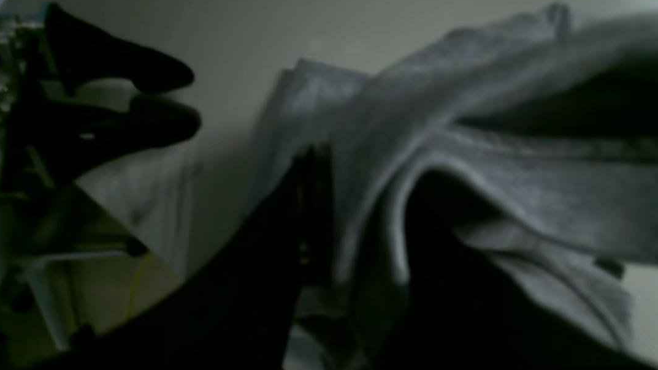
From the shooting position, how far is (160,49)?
0.31 m

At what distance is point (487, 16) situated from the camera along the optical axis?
21.7 cm

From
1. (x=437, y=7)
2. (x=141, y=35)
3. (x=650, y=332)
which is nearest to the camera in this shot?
(x=650, y=332)

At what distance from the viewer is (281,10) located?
0.27 m

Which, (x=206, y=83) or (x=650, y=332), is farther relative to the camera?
(x=206, y=83)

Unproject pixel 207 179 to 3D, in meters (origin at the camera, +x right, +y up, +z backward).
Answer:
(-0.095, 0.004, -0.270)

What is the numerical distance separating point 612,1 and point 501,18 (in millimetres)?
62

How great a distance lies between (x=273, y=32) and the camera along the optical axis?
0.889 feet

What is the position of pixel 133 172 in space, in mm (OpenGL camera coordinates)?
(-166, 11, -296)

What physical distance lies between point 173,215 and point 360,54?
191mm

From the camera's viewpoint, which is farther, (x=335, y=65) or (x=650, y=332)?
(x=335, y=65)

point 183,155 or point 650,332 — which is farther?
point 183,155

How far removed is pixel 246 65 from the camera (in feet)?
0.90

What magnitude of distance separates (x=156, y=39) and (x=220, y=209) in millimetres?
172

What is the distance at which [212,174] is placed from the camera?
0.27 meters

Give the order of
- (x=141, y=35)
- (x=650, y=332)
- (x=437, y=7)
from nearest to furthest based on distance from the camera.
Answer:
1. (x=650, y=332)
2. (x=437, y=7)
3. (x=141, y=35)

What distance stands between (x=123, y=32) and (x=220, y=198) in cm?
19.8

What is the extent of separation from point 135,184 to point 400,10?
0.25 meters

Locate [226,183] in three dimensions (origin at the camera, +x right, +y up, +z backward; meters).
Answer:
(-0.078, 0.001, -0.263)

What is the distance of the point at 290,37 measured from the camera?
0.869 ft

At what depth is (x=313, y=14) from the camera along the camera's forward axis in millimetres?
261

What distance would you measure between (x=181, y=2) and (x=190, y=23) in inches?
1.03

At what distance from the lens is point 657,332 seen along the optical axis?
0.16 m
